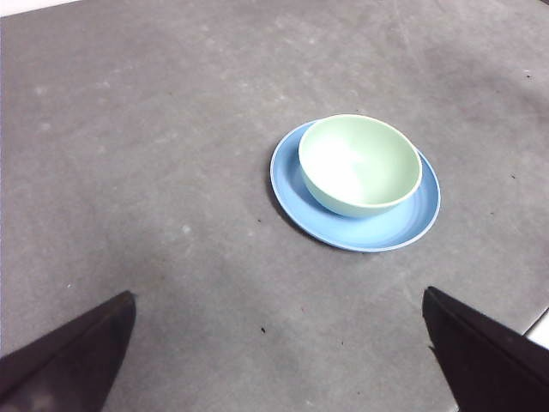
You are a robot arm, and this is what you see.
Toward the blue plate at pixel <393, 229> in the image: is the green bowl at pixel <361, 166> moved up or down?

down

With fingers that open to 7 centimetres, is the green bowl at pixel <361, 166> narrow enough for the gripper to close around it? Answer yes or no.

no

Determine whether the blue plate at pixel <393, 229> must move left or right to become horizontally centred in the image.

left

